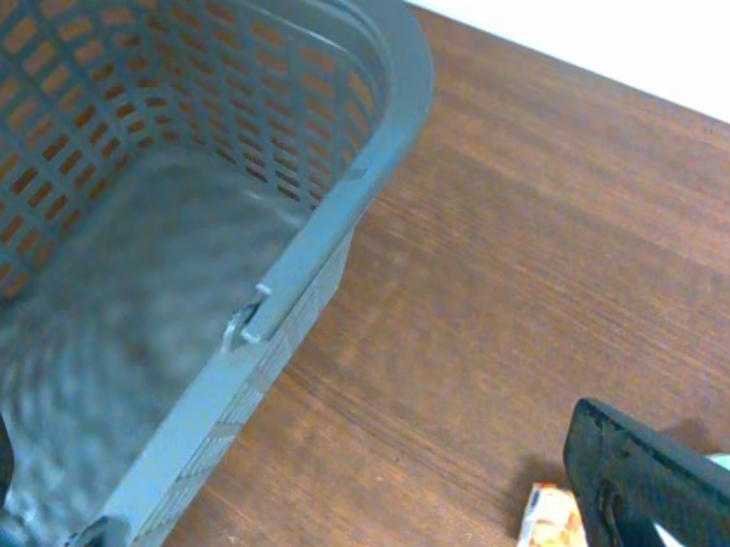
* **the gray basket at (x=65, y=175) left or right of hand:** Left
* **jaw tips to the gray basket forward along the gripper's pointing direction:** 15.0 inches
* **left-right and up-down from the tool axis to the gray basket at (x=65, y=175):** 7.6 inches left; 3.7 inches down
